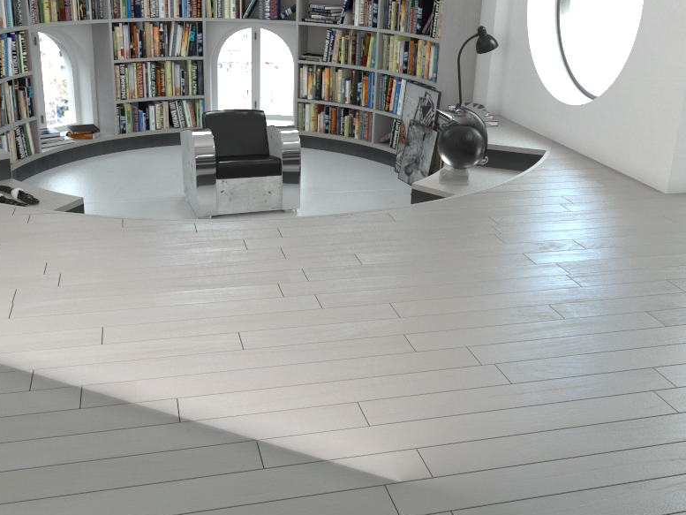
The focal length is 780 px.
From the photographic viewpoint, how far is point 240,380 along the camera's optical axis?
2.54m

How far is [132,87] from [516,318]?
5.66 meters

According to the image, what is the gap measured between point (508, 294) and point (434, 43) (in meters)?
4.15

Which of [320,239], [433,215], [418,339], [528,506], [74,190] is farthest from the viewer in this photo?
[74,190]

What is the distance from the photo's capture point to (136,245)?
3580 mm

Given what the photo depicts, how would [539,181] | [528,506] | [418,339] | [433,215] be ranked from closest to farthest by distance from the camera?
[528,506]
[418,339]
[433,215]
[539,181]

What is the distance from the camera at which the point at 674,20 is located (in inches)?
175

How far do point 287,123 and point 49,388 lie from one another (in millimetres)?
6241

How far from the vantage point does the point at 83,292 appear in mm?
3092

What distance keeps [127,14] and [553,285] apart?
5593mm

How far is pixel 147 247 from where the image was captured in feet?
11.7

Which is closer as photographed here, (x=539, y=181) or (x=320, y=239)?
(x=320, y=239)

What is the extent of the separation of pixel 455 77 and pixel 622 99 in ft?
6.53

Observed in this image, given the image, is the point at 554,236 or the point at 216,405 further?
the point at 554,236

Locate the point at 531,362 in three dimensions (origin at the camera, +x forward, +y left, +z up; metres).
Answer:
(2.71, -0.65, -0.36)

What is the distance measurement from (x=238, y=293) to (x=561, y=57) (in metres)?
4.03

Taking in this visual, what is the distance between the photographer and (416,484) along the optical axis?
2095mm

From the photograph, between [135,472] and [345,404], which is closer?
[135,472]

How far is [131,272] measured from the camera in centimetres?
329

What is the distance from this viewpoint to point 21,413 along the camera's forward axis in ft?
7.61

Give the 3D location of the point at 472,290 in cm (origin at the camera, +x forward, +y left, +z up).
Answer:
(325, -54, -13)

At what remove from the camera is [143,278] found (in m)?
3.24

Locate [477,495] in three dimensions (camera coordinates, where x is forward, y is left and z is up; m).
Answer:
(2.06, -0.35, -0.61)
